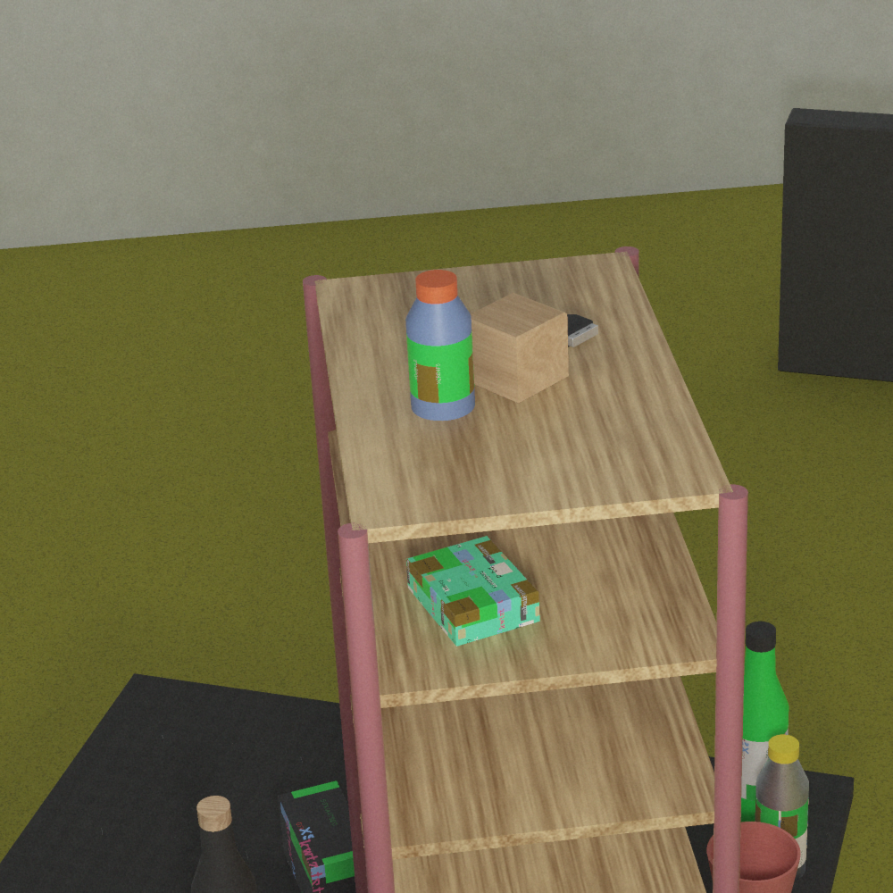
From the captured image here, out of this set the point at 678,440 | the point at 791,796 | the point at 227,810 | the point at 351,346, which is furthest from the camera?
the point at 791,796

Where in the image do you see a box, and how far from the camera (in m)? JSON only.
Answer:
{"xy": [472, 590], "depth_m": 1.669}

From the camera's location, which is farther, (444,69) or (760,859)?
(444,69)

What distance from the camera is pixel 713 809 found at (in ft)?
5.571

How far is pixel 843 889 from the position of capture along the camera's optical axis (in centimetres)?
319.1

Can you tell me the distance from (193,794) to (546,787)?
0.789m

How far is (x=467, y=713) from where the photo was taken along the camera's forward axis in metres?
1.817

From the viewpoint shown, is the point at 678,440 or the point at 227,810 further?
the point at 227,810

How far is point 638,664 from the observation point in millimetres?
1625

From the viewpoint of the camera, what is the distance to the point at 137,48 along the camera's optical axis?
16.476ft

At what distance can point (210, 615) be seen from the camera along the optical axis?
3.868m

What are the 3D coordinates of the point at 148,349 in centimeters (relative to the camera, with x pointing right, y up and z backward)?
(-62.5, 20.3, -474.7)

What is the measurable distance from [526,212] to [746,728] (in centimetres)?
310.9

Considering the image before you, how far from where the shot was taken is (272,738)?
8.232 ft

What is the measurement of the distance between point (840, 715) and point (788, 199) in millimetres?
1200

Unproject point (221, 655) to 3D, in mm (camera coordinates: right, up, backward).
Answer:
(-373, -348, -3763)

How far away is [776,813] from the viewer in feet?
7.278

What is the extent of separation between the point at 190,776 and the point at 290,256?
2.773 meters
